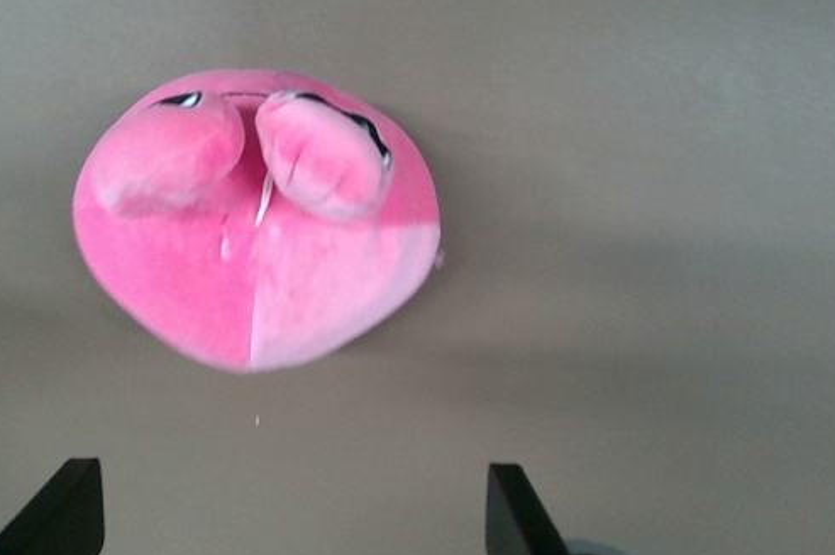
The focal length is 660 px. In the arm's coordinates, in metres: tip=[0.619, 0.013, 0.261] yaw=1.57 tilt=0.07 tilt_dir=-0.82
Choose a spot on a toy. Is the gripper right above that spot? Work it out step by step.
Toy: pixel (256, 212)
Spot straight below the gripper: (333, 322)
Offset right in the image ≈ -0.029 m
Offset up in the image ≈ 0.055 m
Image right, in the arm's axes = (cos(yaw), sin(yaw)) = (cos(1.57), sin(1.57)) = (0.001, 1.000)
Image up, in the arm's axes = (-sin(yaw), cos(yaw)) = (-1.000, 0.001)
Move = offset right × image right + offset up × image up = -0.029 × (0.001, 1.000) + 0.055 × (-1.000, 0.001) = (-0.055, -0.029) m
Goal = tip + move = (0.619, 0.013) + (-0.055, -0.029) = (0.564, -0.016) m
Length of the move = √((-0.055)² + (-0.029)²) = 0.062 m
Lined up (within 0.02 m)? 0.062 ≥ 0.02, so no
